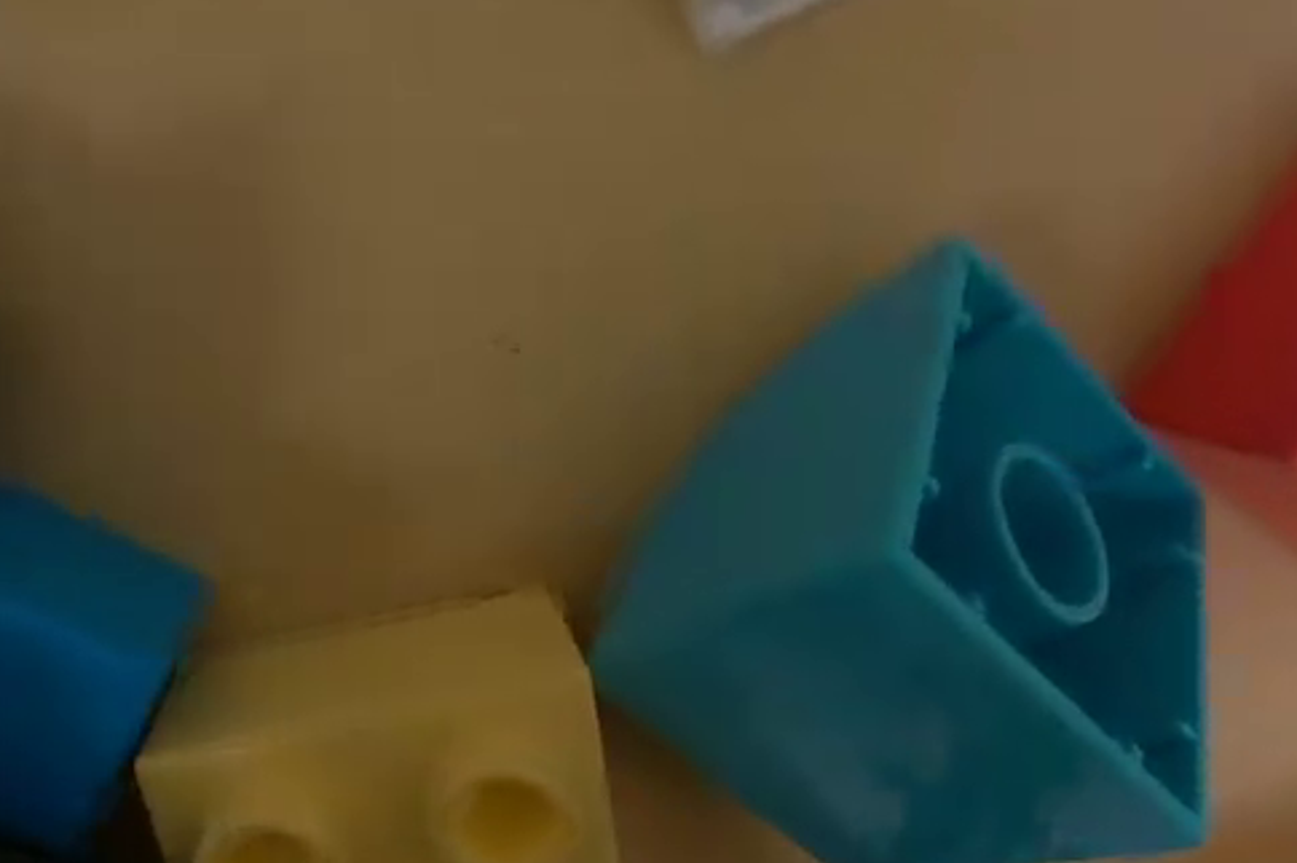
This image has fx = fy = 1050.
If the pale yellow block at <379, 794> is handed over to where the teal block at <909, 601> sits, which way does it travel in the image, left or right? Answer: Right.
If this photo were printed on thin paper and viewed from the printed side, on which side would the red block at <1242, 379> be: right or left? Answer: Right.
If the arm must grab whichever item is horizontally nearer the left edge of the image, which does it take, the teal block at <909, 601> or the red block at <1242, 379>? Answer: The teal block.
Hit the wooden tray at <379, 239> from its left side, as seen in the image: would it move toward the picture's middle? Answer: Yes.
Using the usual image convention with the origin at the top-left corner, which has a smaller row index: the pale yellow block at <379, 794> or the teal block at <909, 601>? Answer: The teal block.
